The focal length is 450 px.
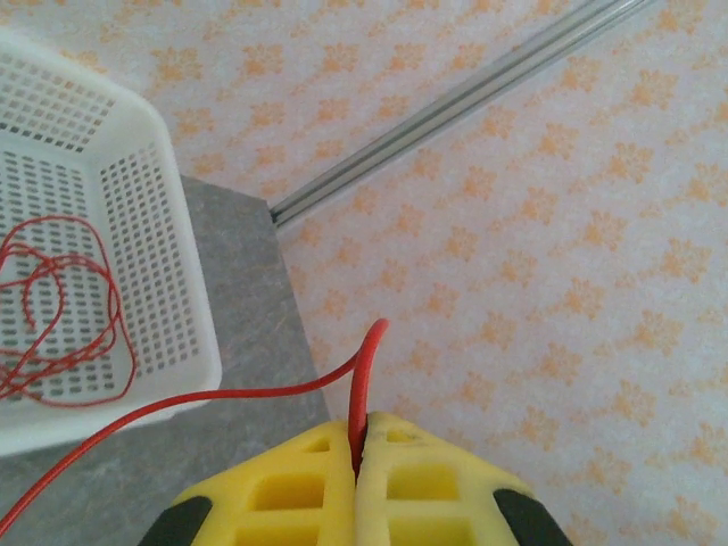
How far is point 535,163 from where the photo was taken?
63.3cm

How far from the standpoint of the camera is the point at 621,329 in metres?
0.565

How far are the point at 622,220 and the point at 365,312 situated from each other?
1.317ft

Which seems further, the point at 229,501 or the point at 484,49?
the point at 484,49

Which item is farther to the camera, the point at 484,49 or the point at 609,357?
the point at 484,49

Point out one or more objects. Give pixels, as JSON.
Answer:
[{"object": "red cable", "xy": [365, 375]}]

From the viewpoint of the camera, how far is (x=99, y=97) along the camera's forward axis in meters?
0.462

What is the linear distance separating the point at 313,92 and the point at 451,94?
0.717 ft

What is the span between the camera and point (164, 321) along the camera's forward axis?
17.71 inches

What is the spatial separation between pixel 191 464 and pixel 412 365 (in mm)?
356

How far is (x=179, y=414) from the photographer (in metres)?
0.491

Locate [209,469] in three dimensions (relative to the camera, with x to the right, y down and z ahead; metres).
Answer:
(-0.165, 0.217, 0.494)

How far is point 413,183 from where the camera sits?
729 millimetres

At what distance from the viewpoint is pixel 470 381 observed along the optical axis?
66.0 centimetres

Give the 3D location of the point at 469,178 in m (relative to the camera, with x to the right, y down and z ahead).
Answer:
(0.169, -0.147, 0.682)

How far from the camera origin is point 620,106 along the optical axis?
22.95 inches

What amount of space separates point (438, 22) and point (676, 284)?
43.1 cm
